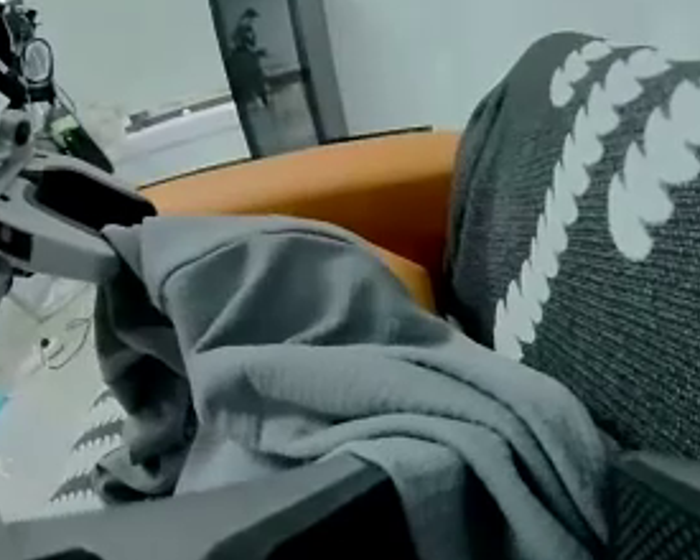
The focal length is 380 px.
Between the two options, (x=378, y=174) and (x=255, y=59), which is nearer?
(x=378, y=174)

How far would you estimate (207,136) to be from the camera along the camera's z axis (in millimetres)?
2362

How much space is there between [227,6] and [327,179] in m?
1.505

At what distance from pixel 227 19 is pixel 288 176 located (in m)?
1.473

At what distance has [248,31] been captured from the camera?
152.9 centimetres

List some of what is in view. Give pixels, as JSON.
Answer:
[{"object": "cloth", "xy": [383, 365]}]

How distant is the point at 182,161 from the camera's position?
2498 mm

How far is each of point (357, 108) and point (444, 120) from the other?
0.474m

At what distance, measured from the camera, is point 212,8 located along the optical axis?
4.886 ft

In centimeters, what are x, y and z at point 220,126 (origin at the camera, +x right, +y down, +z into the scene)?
(-80.0, -88.0, 231.3)

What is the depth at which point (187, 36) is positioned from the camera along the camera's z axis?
6.811 feet

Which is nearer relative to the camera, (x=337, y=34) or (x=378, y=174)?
(x=378, y=174)

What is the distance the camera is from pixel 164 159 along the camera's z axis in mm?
2508

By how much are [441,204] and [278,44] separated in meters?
1.464

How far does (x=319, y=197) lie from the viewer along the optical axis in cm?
46.1

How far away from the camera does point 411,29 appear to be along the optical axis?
1.705 m

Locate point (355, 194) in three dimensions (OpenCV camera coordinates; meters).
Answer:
(0.003, -0.098, 0.455)
